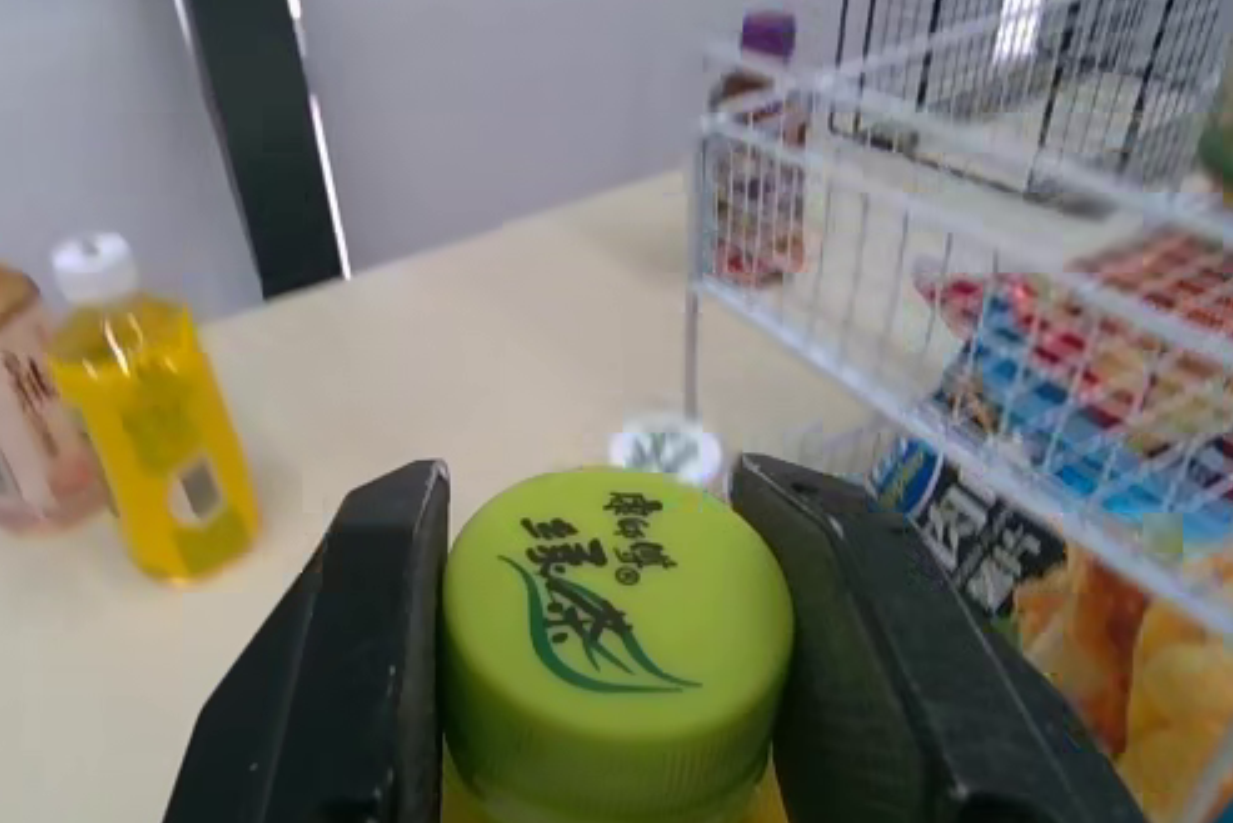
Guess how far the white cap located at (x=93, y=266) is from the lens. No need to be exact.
37 cm
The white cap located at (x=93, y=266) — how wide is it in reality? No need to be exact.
3 cm
